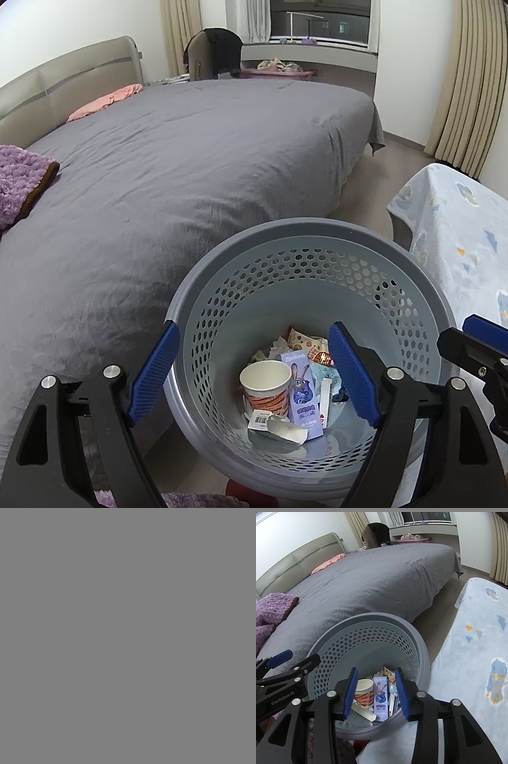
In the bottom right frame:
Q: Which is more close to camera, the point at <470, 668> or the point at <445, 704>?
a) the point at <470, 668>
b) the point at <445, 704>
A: b)
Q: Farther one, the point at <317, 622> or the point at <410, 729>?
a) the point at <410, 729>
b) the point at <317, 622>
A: b)
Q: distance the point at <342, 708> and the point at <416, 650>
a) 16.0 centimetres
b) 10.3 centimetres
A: a)
